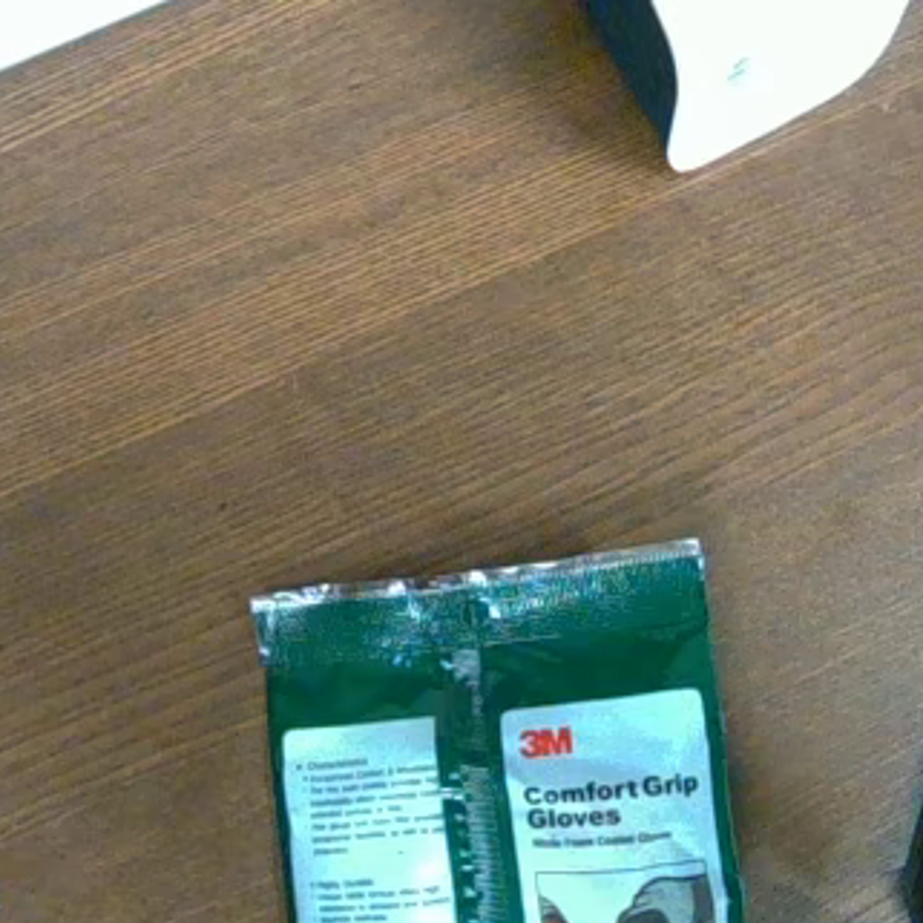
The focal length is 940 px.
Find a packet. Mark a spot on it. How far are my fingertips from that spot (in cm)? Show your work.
Where the fingertips would meet: at (445, 850), depth: about 9.5 cm
Packet: at (493, 700), depth: about 28.4 cm
Ahead = object depth - fingertip depth = 28.4 - 9.5 = 18.9 cm
Right of the fingertips: about 1.3 cm
Down from the fingertips: about 2.1 cm
Total distance = sqrt(ahead^2 + right^2 + down^2) = sqrt(18.9^2 + 1.3^2 + 2.1^2) = 19.1 cm
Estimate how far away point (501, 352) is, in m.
0.323
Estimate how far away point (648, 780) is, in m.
0.273
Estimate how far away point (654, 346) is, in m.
0.323
